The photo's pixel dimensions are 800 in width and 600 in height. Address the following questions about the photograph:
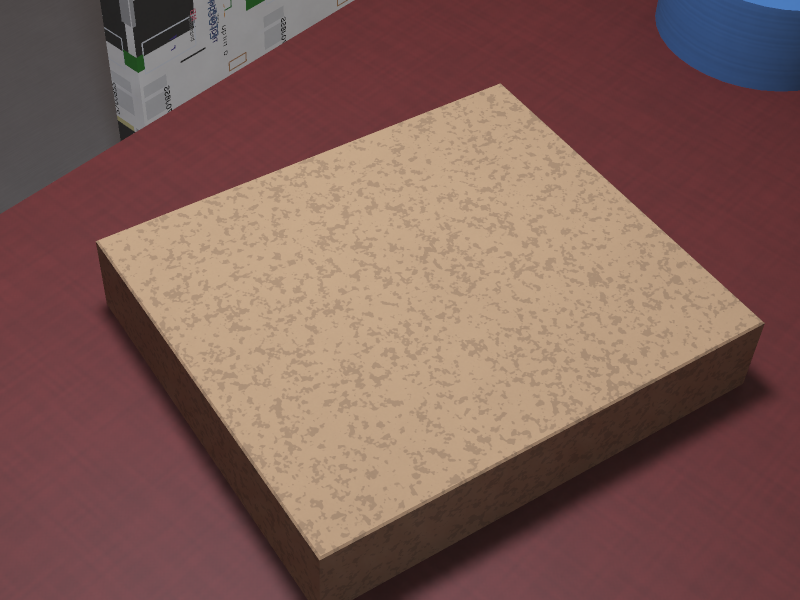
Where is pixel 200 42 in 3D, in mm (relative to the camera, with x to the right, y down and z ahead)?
(-233, -301, 1553)

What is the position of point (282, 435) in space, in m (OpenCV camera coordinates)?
(-0.041, 0.047, 0.459)

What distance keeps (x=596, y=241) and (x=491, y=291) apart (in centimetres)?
5.2

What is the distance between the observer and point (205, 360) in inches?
18.94

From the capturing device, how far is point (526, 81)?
66.2 centimetres

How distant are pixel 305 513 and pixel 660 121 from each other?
304 mm

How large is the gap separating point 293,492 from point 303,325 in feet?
0.25

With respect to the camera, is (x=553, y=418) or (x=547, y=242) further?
(x=547, y=242)

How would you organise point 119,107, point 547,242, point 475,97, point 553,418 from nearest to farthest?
point 553,418
point 547,242
point 475,97
point 119,107

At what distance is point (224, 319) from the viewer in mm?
495

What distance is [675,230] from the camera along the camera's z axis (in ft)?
1.95

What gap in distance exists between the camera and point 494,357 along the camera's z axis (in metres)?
0.49

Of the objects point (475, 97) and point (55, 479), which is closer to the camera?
point (55, 479)

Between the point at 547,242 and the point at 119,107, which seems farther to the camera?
the point at 119,107

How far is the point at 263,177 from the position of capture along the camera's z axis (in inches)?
21.63

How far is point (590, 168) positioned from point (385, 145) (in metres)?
0.09

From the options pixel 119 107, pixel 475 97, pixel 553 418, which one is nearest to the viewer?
pixel 553 418

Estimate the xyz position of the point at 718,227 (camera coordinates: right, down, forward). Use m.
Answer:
(0.143, -0.033, 0.596)

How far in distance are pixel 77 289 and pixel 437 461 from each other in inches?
7.38

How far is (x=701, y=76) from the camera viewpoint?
0.67m

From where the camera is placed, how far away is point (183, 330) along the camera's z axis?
0.49m

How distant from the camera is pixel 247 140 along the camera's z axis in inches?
24.53

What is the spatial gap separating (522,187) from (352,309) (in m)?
0.10
